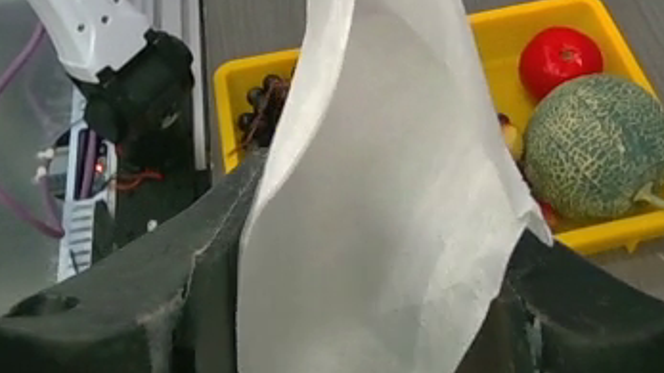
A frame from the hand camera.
How far do I need to slide sideways to line up with the paper at (391, 215) in mm?
=> right: 6
